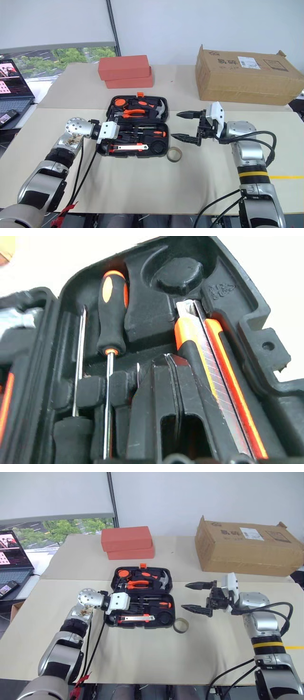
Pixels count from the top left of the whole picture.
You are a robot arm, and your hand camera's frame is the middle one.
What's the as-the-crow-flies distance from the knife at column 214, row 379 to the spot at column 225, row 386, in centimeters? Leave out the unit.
0.7
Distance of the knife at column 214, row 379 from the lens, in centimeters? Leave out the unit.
9.3
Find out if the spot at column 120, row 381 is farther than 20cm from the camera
No.
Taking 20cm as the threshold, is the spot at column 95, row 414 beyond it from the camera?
No.
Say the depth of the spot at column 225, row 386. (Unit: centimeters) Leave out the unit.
9.3
